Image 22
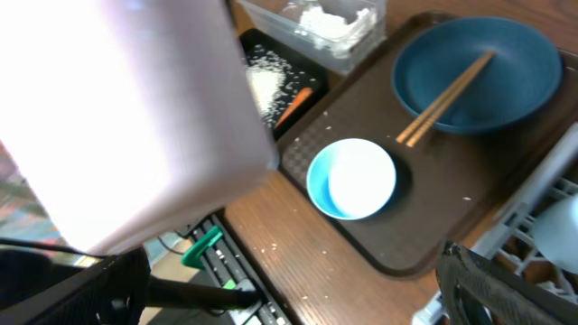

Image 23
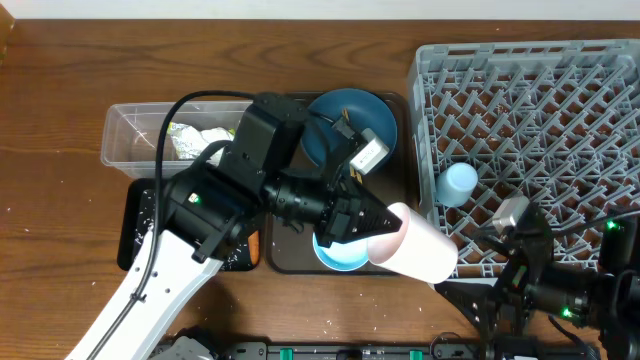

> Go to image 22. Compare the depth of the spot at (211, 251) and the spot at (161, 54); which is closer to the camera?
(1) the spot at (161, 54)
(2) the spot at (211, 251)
(1) the spot at (161, 54)
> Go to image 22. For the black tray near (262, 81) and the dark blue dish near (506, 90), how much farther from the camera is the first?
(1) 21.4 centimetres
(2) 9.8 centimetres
(1) 21.4 centimetres
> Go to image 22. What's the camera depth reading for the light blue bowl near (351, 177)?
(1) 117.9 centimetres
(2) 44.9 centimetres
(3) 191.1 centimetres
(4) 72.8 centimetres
(2) 44.9 centimetres
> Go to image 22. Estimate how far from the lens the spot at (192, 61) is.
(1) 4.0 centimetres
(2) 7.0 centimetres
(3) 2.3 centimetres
(2) 7.0 centimetres
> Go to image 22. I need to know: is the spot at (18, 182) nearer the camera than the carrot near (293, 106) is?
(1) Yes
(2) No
(2) No
